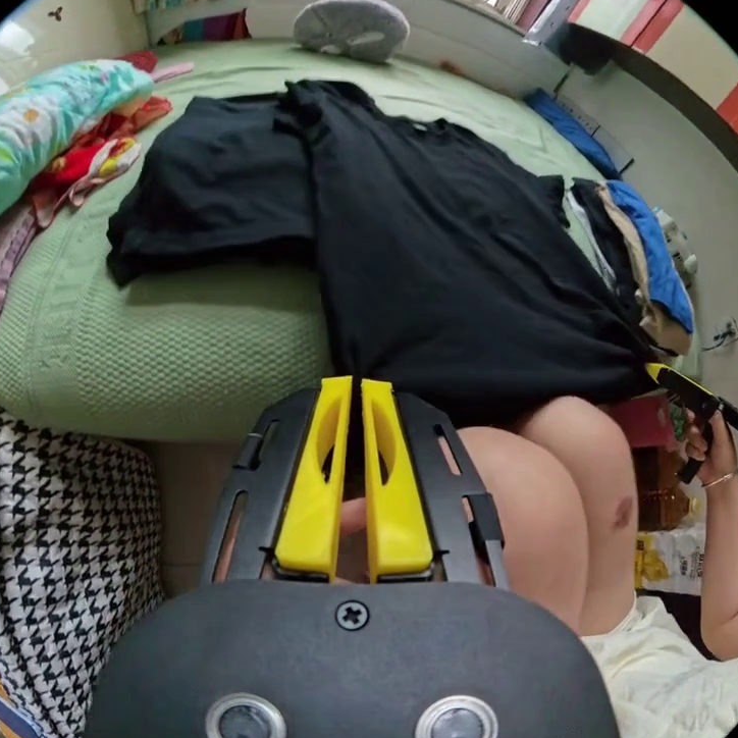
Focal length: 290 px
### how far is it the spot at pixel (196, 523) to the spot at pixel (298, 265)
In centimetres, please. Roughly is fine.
74 centimetres

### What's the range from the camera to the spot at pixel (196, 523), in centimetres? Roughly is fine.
63 centimetres

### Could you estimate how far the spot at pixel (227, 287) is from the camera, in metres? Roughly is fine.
0.30 metres

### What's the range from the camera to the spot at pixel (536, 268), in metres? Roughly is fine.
0.45 metres

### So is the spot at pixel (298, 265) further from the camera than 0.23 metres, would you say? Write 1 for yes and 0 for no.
1

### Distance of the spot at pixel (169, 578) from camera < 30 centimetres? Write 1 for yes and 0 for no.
0

